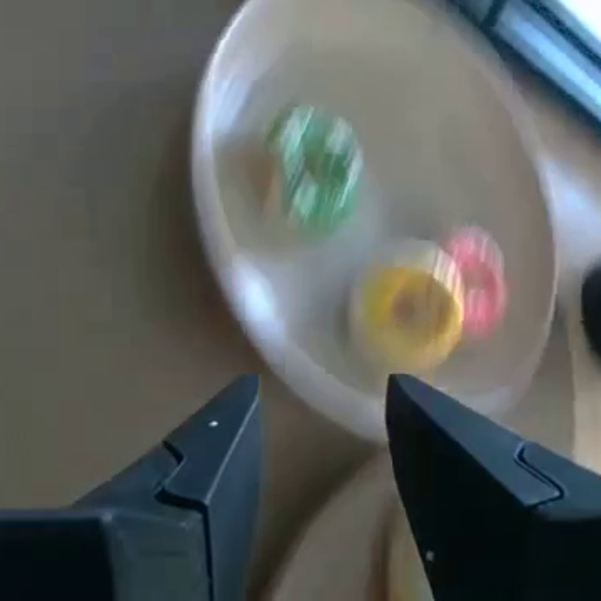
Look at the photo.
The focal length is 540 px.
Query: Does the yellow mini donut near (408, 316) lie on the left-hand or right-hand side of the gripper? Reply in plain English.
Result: For the yellow mini donut near (408, 316), it's right.
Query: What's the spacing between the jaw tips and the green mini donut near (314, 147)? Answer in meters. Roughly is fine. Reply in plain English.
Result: About 0.14 meters straight-line.
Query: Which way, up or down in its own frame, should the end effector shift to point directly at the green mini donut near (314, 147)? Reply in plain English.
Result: In the gripper's frame, pointing straight at the green mini donut near (314, 147) requires the gripper to move up.
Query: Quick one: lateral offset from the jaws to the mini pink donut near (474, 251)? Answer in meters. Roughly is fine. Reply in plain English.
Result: Something like 0.09 meters to the right.
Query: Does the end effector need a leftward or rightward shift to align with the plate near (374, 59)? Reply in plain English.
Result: My answer: right.
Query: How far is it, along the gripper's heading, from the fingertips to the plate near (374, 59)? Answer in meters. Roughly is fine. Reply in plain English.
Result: About 0.18 meters, forward only.
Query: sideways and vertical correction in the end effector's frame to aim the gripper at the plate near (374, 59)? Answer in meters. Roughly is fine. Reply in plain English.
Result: In the gripper frame, pointing the fingers straight at the plate near (374, 59) calls for a shift of 0.03 meters to the right and 0.07 meters up.
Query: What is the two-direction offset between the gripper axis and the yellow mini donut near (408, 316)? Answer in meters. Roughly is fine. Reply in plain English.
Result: Go 0.04 meters to the right and 0.03 meters down.
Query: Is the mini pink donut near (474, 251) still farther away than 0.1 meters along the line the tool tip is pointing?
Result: Yep
